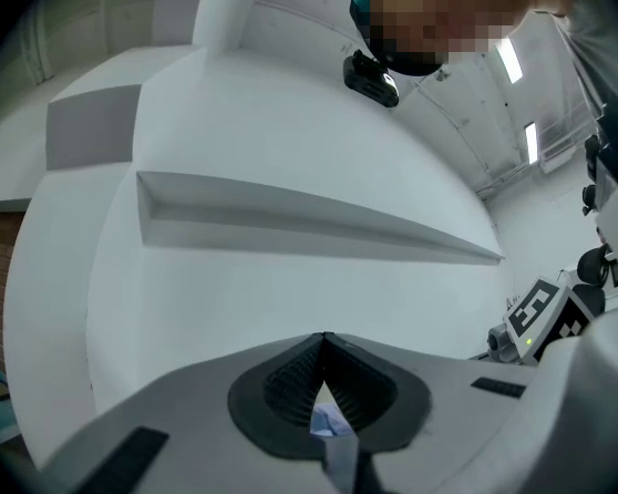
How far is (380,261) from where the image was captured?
0.722 meters

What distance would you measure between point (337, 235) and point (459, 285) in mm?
1180

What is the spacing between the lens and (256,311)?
0.462 meters

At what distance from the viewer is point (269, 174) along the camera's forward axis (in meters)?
0.462

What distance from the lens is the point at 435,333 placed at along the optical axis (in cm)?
73.5

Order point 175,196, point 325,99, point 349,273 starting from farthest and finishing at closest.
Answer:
point 325,99, point 349,273, point 175,196

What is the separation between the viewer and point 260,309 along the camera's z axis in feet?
1.538

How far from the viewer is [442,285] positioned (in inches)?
35.44

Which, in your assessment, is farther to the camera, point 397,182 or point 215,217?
point 397,182

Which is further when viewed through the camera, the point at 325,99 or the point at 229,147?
the point at 325,99

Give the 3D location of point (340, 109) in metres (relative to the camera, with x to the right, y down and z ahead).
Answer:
(0.177, -0.828, 0.826)

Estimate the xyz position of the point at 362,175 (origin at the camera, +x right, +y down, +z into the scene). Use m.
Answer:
(0.221, -0.301, 0.646)

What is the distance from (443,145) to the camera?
1747 millimetres

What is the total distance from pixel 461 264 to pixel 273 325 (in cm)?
160.1

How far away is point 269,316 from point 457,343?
1.294 m

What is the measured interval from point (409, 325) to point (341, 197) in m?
0.670

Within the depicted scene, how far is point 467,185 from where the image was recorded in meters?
1.885

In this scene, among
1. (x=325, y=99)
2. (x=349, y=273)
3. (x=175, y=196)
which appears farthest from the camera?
(x=325, y=99)

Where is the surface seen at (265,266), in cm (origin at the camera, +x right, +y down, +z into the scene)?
(-13.9, 6.1, 52.0)

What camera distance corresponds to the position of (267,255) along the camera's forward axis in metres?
0.535

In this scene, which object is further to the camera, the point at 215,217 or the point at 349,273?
the point at 349,273

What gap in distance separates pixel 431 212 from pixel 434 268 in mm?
374

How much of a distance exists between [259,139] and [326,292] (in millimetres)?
572
